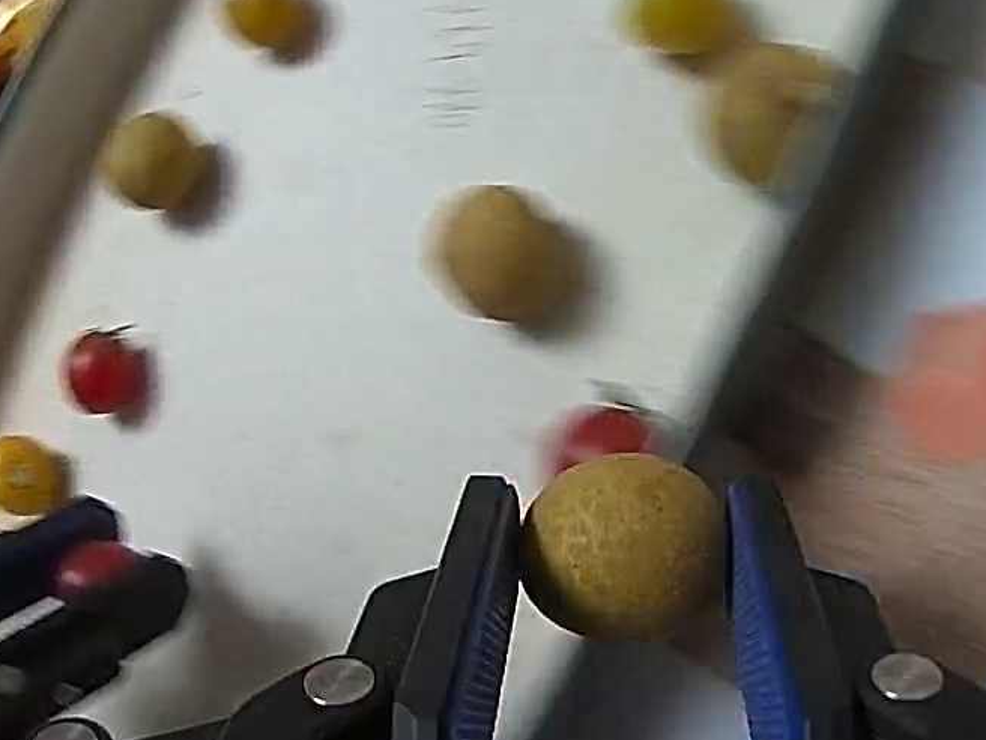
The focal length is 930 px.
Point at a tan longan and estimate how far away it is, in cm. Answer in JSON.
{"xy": [623, 546], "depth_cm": 10.8}
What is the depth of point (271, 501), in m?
0.194
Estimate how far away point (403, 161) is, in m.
0.205
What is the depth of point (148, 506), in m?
0.204
